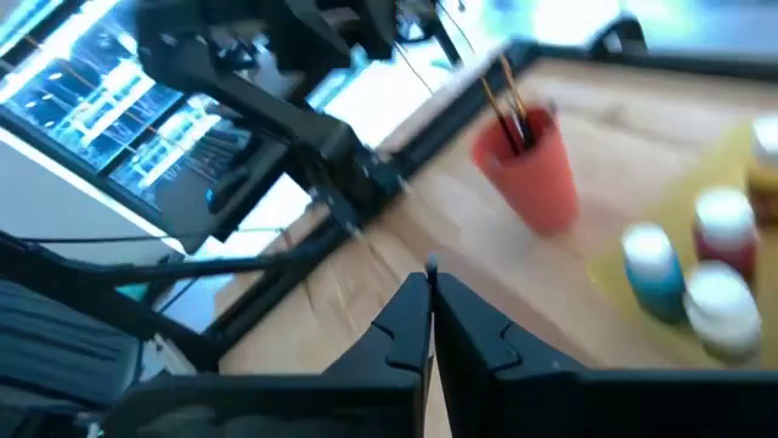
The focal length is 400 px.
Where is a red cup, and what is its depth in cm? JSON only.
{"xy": [530, 175], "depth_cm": 35.1}
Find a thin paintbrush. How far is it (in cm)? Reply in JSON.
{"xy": [506, 128], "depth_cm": 39.9}
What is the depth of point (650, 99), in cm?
46.3
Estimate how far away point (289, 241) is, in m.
0.734
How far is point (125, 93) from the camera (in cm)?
298.0
